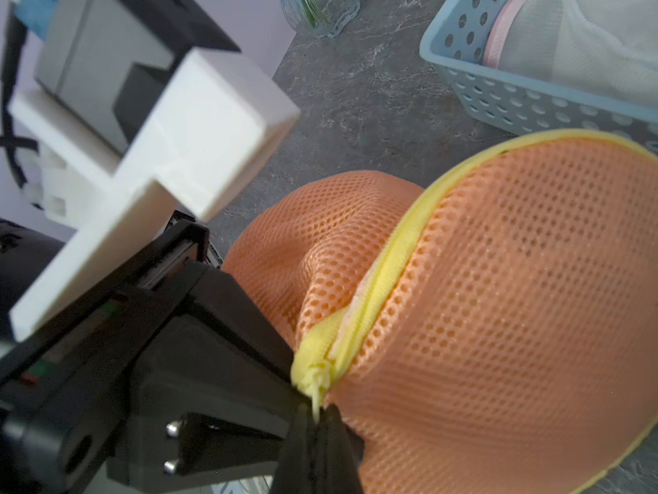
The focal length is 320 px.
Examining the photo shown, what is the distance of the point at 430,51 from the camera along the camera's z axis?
228 millimetres

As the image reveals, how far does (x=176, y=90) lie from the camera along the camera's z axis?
2.41 inches

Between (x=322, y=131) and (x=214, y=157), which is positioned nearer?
(x=214, y=157)

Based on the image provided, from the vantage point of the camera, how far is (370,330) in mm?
93

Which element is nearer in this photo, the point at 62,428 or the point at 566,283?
the point at 62,428

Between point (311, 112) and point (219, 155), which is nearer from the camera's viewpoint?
point (219, 155)

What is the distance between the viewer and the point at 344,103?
0.399 metres

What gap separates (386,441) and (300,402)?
0.096 feet

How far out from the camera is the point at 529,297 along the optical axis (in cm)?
9.6

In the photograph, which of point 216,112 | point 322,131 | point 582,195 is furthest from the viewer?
point 322,131

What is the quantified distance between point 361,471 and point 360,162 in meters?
0.295

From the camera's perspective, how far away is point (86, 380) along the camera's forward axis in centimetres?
8.0

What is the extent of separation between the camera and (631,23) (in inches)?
7.55

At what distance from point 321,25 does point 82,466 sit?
1.638ft

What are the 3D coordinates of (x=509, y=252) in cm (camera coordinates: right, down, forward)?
(5.0, 0.1, 9.3)

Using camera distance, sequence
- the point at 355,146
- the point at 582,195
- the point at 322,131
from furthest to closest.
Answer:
the point at 322,131 → the point at 355,146 → the point at 582,195

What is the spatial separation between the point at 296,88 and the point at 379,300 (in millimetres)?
454

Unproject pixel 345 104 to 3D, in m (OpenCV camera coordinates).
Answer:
(0.019, -0.164, 0.398)

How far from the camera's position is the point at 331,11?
42.9cm

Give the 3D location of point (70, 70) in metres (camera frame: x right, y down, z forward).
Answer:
(-0.058, -0.037, 0.068)

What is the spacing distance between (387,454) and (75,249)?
0.342 feet

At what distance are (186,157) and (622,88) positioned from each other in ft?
0.767

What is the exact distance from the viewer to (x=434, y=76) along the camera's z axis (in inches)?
12.83
